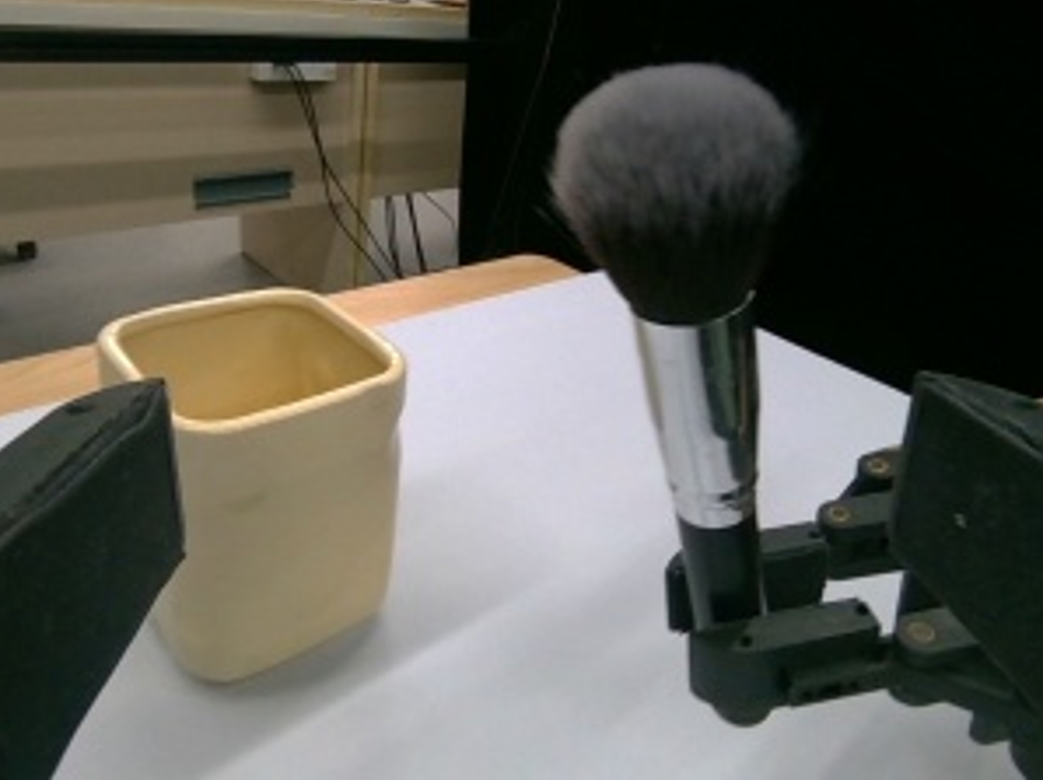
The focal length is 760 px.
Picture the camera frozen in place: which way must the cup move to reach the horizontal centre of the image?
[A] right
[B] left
A
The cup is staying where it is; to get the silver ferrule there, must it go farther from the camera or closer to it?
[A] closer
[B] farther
B
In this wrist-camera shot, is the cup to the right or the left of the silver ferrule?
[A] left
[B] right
A
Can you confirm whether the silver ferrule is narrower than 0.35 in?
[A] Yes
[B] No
B
